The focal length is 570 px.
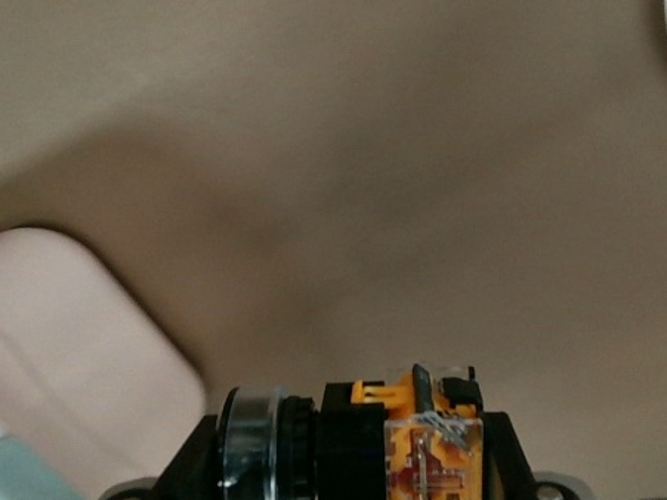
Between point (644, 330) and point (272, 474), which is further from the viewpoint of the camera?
point (644, 330)

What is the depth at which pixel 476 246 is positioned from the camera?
0.325 meters

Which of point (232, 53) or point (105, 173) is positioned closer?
point (232, 53)

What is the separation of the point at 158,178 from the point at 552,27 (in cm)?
23.7

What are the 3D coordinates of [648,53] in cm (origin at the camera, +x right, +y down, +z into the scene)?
(14.4, -8.9, 24.3)

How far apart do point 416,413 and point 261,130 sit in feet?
0.708

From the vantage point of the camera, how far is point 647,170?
0.274 m

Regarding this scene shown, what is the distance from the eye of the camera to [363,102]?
0.294 metres

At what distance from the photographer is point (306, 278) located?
0.371 meters

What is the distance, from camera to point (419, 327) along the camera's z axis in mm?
370

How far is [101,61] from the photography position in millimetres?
319

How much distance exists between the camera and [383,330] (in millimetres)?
379

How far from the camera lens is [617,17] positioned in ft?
0.784

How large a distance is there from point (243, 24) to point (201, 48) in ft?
0.091

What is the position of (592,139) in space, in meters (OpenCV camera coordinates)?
(0.129, -0.055, 0.273)

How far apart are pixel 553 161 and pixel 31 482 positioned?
29.9 cm

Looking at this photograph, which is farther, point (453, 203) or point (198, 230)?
point (198, 230)

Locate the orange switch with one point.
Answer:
(397, 459)
